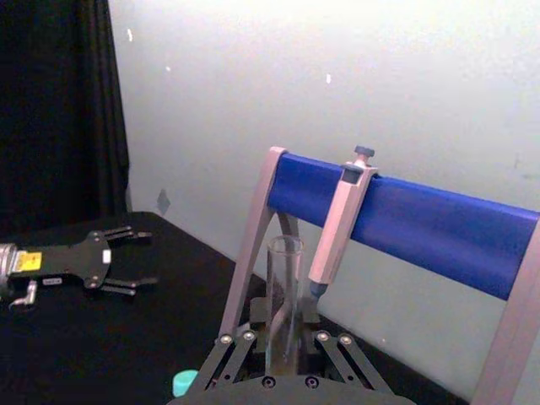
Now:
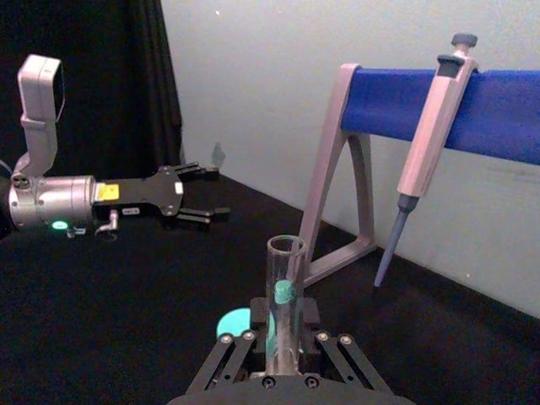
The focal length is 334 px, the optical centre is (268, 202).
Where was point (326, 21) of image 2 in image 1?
[264, 96]
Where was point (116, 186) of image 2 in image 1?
[39, 254]
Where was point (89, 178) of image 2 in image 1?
[8, 247]
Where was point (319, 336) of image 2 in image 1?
on the gripper
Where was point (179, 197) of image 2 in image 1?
[105, 266]
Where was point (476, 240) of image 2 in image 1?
[390, 310]
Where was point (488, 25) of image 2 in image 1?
[394, 126]
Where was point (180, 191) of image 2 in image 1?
[107, 260]
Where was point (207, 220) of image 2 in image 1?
[133, 292]
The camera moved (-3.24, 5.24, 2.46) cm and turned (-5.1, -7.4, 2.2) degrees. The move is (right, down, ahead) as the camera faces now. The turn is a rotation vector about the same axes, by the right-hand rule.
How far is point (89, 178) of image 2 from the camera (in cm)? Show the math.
Match in image 1: (8, 247)
Lens distortion: small
With the camera's turn undone = (8, 247) rotated by (5.1, 7.4, -2.2) degrees = (74, 223)
Disparity in y = 223 - 178 = 45 px
Pixels from centre = 223 - 202 = 21 px
Depth = (focal length × move down - pixels from centre × move ahead) / disparity = (334 × 5.24 - 21 × 2.46) / 45 = (1750.16 - 51.66) / 45 = 1698.5 / 45 = 37.7 cm
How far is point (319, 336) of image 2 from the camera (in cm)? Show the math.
Match in image 1: it moves with the camera, so can't triangulate
Estimated depth ≈ 13.7 cm
